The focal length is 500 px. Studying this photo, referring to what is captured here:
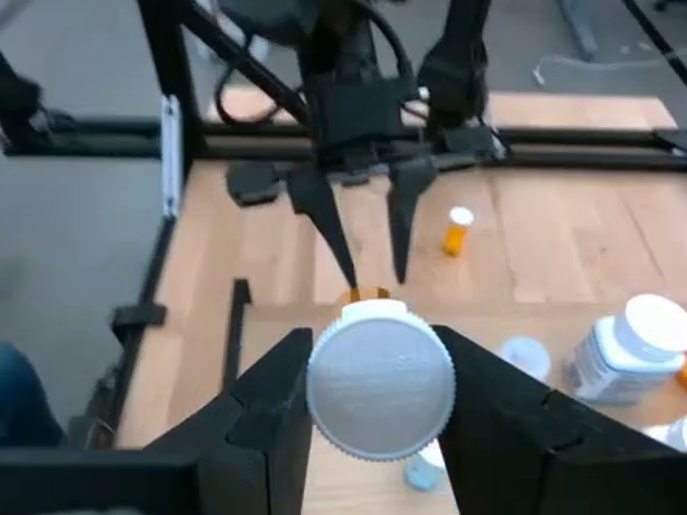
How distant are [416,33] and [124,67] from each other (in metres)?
1.35

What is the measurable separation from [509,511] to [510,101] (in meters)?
0.83

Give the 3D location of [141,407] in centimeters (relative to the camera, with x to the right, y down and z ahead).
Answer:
(-20.0, 14.8, 48.5)

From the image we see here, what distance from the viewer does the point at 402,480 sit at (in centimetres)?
32.0

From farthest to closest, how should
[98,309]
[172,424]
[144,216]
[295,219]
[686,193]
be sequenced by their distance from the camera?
[144,216], [98,309], [686,193], [295,219], [172,424]

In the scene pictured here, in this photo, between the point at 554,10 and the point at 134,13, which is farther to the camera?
the point at 554,10

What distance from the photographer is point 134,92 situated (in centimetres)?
210.7

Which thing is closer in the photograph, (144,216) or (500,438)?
(500,438)

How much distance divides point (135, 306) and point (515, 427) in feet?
1.79

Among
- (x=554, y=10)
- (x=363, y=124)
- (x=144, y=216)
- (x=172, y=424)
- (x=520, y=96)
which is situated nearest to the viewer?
(x=363, y=124)

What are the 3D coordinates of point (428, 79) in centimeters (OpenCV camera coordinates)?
(10.4, -21.9, 62.4)

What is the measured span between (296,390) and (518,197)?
0.67 metres

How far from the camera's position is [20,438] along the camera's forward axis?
75.4cm

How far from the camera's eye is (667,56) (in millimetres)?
2487

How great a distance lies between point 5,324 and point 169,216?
1.11 metres

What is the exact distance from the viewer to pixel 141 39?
238.4cm

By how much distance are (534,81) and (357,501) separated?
2390 millimetres

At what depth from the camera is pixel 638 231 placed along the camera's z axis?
657 mm

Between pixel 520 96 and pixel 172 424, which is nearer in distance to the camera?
pixel 172 424

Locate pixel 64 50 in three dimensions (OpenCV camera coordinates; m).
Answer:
(-1.324, -0.981, 2.304)

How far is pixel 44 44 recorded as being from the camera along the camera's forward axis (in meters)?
2.34

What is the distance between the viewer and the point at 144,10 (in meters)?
0.54

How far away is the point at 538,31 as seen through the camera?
2.63 metres
